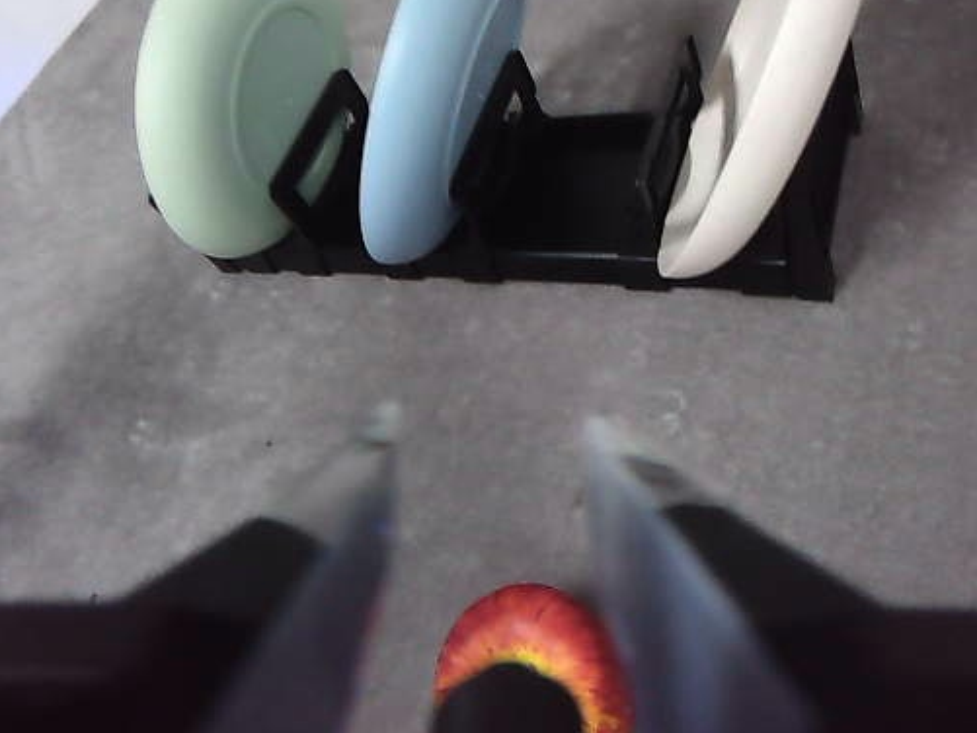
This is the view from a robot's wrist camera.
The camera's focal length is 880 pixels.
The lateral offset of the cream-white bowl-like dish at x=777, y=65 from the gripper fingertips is nine centimetres to the right.
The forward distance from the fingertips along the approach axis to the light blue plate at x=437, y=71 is twenty-six centimetres.
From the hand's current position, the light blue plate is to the left.
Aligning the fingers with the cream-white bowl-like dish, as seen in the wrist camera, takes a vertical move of three centimetres up.
